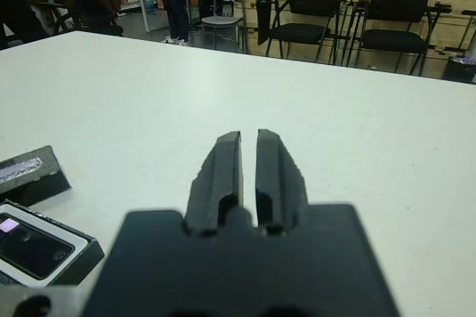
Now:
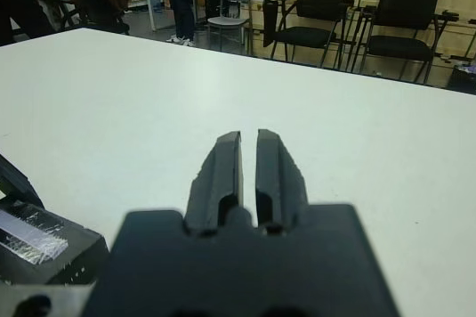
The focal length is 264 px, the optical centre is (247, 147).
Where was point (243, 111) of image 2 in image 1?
[239, 108]
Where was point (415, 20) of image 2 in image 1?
[408, 12]
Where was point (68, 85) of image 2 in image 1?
[63, 88]
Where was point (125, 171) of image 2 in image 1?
[124, 171]
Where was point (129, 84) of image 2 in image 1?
[124, 85]
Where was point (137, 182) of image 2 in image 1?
[135, 181]
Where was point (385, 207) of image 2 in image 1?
[382, 197]
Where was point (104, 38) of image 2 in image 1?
[98, 41]
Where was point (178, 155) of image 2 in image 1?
[175, 153]
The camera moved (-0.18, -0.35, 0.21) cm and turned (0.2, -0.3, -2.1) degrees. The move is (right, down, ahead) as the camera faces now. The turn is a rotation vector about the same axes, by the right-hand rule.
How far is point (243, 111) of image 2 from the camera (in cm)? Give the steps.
Same point in image 1: (239, 108)
Lens distortion: small
Corrected for the turn = (239, 108) rotated by (-0.2, 0.3, 2.1) degrees = (242, 109)
Disparity in y = 109 - 111 = -2 px, too small to triangulate
Estimated depth ≈ 39.8 cm
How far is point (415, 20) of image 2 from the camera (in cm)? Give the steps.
Same point in image 1: (408, 12)
Lens distortion: small
Corrected for the turn = (408, 12) rotated by (-0.2, 0.3, 2.1) degrees = (414, 19)
Disparity in x = 414 - 415 = -1 px, too small to triangulate
Estimated depth ≈ 196.8 cm
